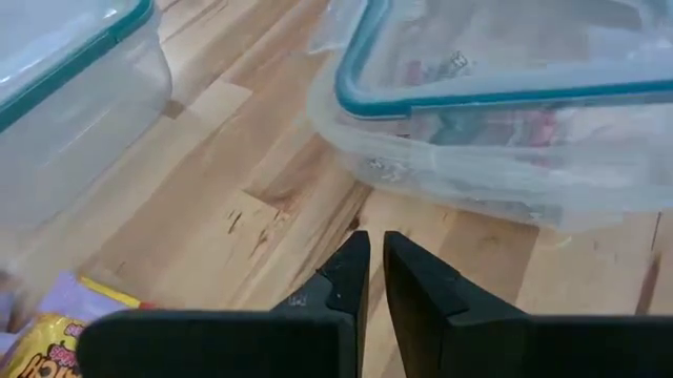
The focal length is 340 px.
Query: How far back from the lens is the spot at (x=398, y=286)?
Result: 94 millimeters
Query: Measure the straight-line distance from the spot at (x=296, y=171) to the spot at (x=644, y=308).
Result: 234 millimeters
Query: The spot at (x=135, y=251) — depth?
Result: 233 millimeters
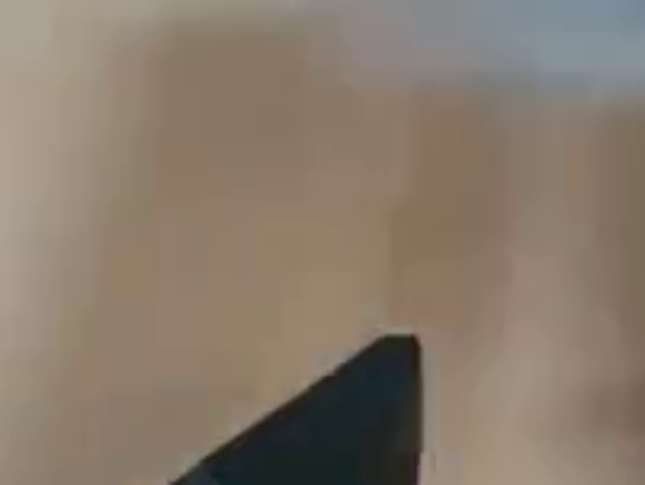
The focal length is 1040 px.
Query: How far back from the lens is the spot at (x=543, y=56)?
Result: 185 millimeters
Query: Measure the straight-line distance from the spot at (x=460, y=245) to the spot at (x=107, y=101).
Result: 70 millimeters
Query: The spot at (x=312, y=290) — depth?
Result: 173 millimeters
